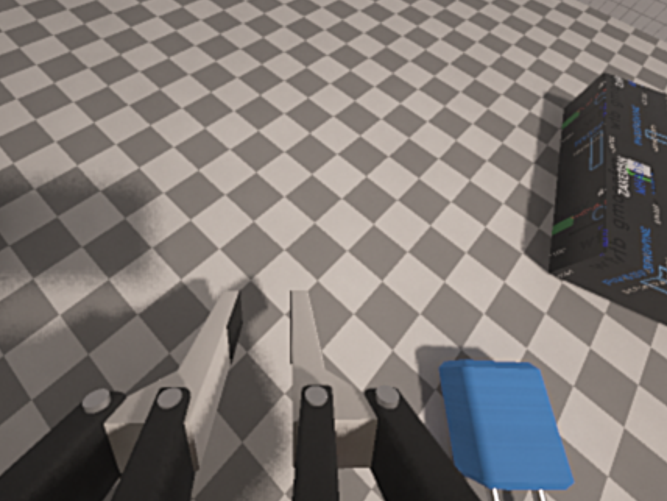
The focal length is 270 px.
Before approaching the box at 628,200, the arm must first move 19 cm to the right and 3 cm up.
The plug lies roughly 10 cm from the fingertips.
Straight-line range from the fingertips to pixel 600,309: 19 cm.
The forward distance from the fingertips along the gripper's axis to the box is 5 cm.
